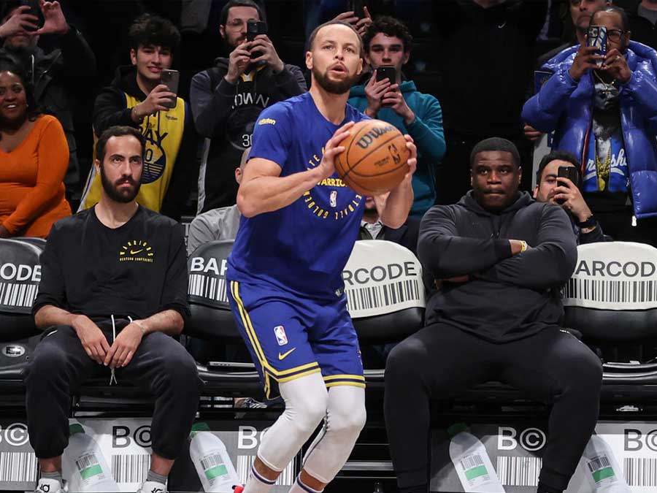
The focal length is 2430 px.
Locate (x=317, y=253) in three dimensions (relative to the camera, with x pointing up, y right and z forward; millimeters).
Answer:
(-32, -49, 10555)

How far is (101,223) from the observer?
526 inches

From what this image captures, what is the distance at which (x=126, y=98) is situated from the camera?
16.7 metres

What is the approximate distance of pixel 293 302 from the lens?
10546 mm

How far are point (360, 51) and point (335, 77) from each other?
0.23 m

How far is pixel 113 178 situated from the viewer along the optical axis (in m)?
13.4

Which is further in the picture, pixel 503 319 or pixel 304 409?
pixel 503 319

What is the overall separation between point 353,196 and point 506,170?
8.82ft

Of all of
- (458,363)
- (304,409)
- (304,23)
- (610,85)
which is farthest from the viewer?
(304,23)

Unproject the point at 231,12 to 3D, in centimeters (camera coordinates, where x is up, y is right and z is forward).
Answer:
(161, -66, 1667)

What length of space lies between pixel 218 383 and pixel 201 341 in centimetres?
155

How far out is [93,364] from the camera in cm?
1248

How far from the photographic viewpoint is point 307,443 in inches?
521

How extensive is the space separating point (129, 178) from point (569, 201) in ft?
8.32

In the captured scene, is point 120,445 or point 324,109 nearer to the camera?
point 324,109

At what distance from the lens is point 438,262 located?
41.3 ft

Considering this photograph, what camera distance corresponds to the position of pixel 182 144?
16.7 m

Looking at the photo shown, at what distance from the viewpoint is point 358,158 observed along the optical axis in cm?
968

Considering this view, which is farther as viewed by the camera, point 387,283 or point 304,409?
point 387,283

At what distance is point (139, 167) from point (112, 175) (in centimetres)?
24

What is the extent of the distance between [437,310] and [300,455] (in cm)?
105

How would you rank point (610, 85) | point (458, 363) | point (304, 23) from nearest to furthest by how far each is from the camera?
1. point (458, 363)
2. point (610, 85)
3. point (304, 23)

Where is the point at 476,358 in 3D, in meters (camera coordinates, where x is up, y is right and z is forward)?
(-0.56, 0.74, 12.18)
